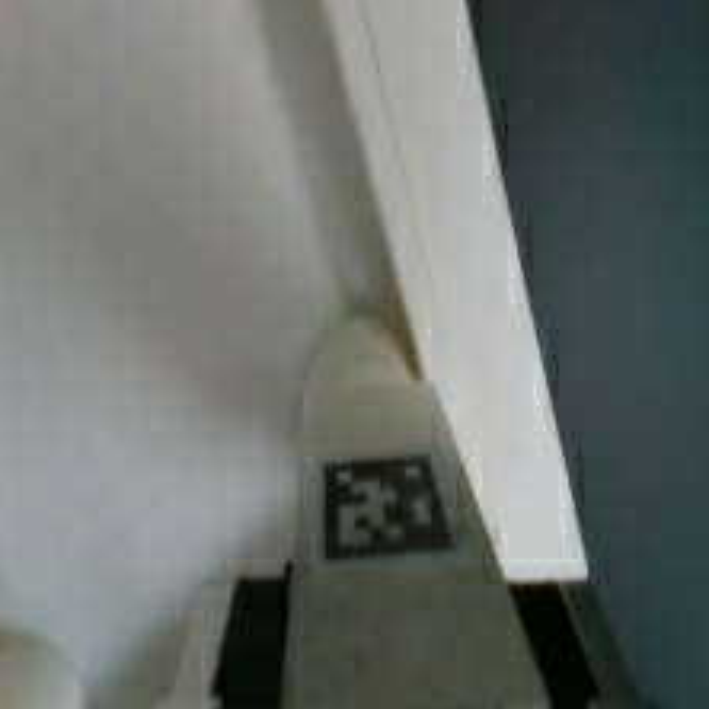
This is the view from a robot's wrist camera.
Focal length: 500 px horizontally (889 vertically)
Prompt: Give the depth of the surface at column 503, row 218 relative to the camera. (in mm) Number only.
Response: 118

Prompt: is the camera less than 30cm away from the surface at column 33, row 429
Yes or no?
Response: yes

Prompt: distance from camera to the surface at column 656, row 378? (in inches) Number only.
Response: 6.4

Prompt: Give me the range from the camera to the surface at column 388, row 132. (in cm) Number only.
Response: 11.1

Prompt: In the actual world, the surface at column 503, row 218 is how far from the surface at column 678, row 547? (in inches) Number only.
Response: 4.5

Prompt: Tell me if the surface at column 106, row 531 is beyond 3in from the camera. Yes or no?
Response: yes

